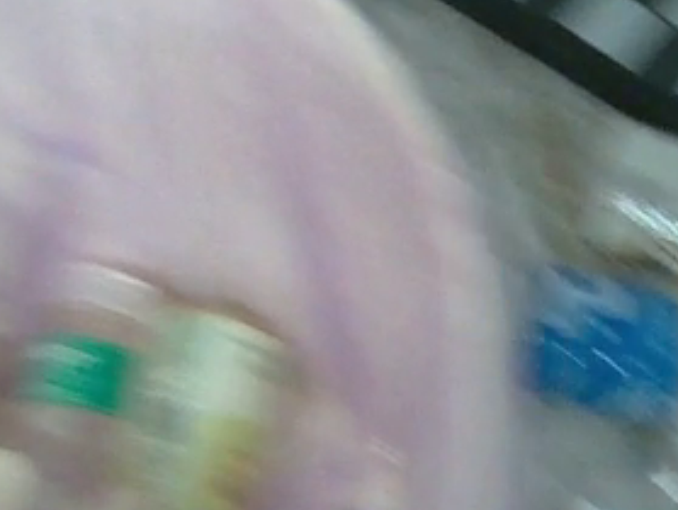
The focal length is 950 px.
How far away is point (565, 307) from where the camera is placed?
417 millimetres

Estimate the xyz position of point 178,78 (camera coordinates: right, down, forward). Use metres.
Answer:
(-0.044, -0.049, 0.270)

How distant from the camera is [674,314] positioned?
416 mm

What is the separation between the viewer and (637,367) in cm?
40.6

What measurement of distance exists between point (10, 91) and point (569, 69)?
1.089 ft

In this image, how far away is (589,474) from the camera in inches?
17.62

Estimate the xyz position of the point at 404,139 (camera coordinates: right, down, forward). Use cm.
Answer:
(1.4, -2.4, 19.8)

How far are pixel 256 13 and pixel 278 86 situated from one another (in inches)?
0.78

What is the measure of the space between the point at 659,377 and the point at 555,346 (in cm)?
4.8

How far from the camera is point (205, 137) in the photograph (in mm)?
284

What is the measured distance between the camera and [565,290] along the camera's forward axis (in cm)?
42.2

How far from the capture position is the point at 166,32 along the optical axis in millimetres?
259

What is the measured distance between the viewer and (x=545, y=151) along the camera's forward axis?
1.710 ft

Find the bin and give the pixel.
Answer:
[394,222]

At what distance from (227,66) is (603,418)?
289mm
